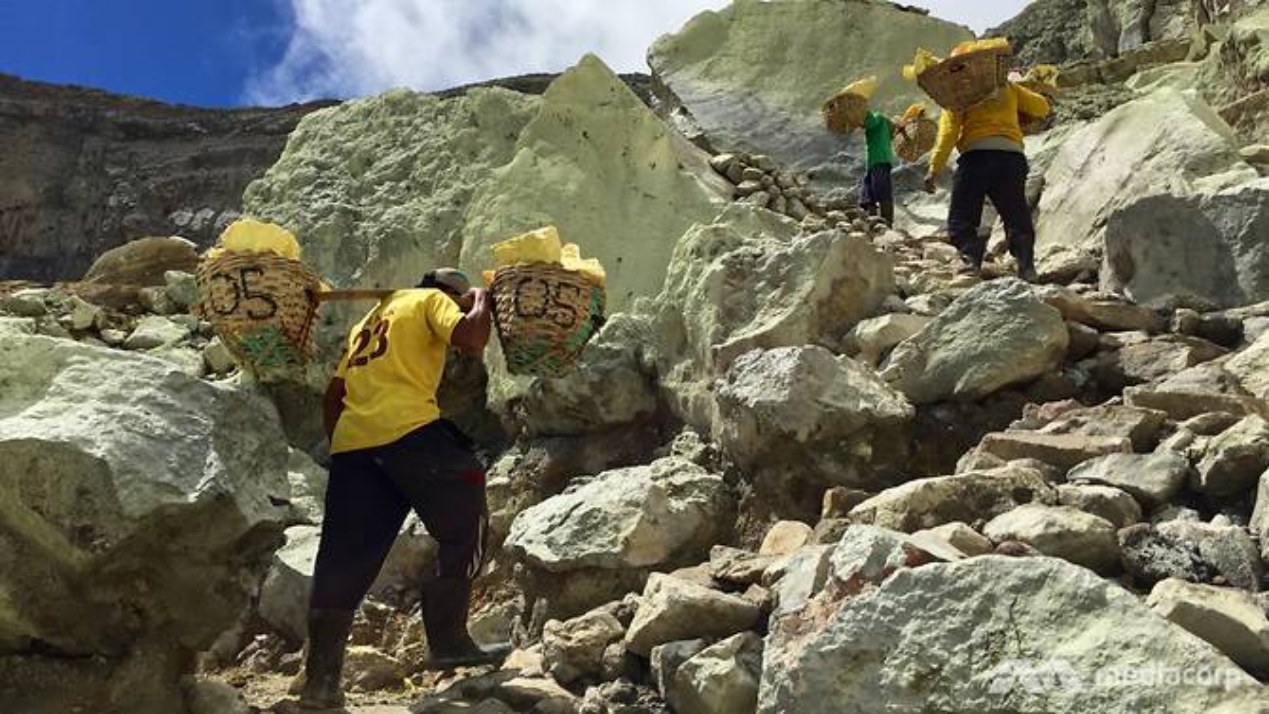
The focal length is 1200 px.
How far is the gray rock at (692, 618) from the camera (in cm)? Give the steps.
Edge pixels: (633, 615), (760, 615)
Physical span ≈ 31.7 cm
Span in the image = 760 - 633 = 127 px
Distance = focal length × physical span / span in the image = 1200 × 31.7 / 127 = 299.5 cm
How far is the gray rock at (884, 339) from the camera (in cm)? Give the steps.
Edge pixels: (844, 345), (931, 319)
Physical span ≈ 35.0 cm
Span in the image = √((931 - 844)² + (345 - 319)²) = 91 px
Distance = focal length × physical span / span in the image = 1200 × 35.0 / 91 = 461.5 cm
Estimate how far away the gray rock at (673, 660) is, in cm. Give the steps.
Edge pixels: (704, 639), (660, 696)
Physical span ≈ 17.4 cm
Span in the image = √((704 - 660)² + (696 - 639)²) = 72 px
Distance = focal length × physical span / span in the image = 1200 × 17.4 / 72 = 290.0 cm
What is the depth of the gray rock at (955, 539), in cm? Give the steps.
Edge pixels: (913, 534), (994, 549)
Physical span ≈ 19.2 cm
Span in the image = √((994 - 913)² + (549 - 534)²) = 82 px
Distance = focal length × physical span / span in the image = 1200 × 19.2 / 82 = 281.0 cm
